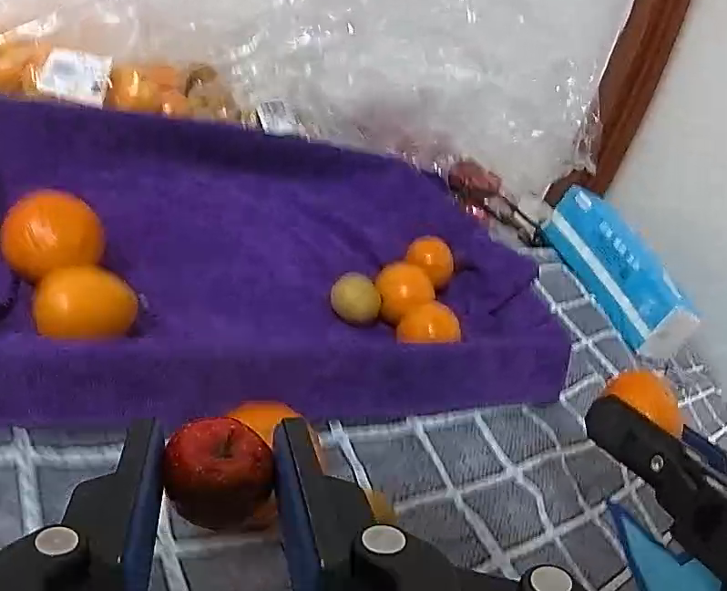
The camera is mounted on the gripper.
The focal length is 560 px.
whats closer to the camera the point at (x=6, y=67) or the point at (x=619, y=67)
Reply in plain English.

The nearer to the camera, of the point at (x=6, y=67) and the point at (x=619, y=67), is the point at (x=6, y=67).

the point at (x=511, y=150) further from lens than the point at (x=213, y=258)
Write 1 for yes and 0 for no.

1

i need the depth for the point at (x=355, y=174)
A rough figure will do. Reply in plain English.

The estimated depth of the point at (x=355, y=174) from the camera is 41 cm.

